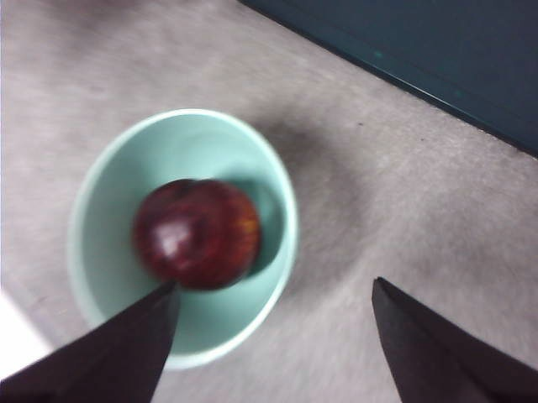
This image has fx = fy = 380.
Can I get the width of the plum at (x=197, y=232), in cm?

6.5cm

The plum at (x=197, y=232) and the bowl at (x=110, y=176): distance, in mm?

59mm

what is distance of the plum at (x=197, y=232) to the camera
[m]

0.174m

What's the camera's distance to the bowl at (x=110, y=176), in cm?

19.4cm

